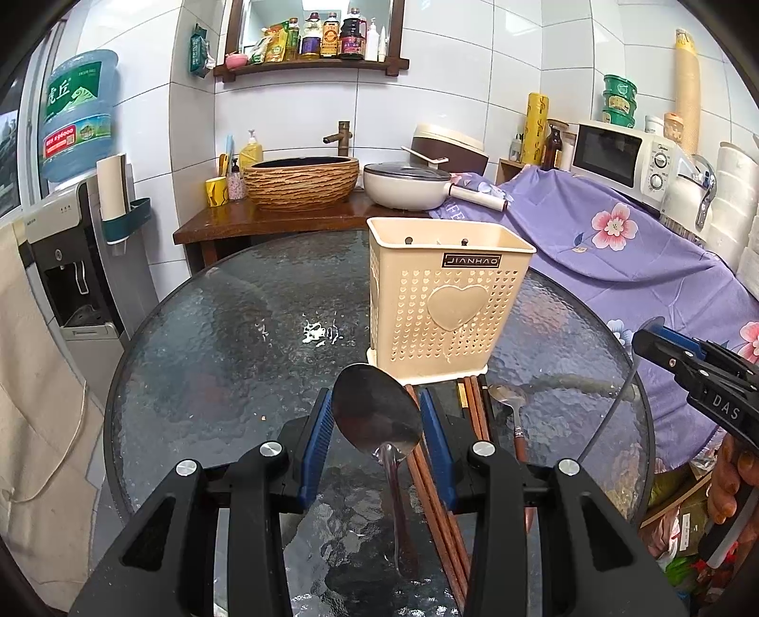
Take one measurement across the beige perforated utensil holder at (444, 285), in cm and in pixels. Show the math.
Real size ≈ 16.5 cm
Edges: (451, 220), (451, 379)
Apparent size = 379 - 220 = 159 px
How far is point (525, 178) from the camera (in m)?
0.95
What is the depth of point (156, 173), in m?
0.60
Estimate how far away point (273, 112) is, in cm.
88.9
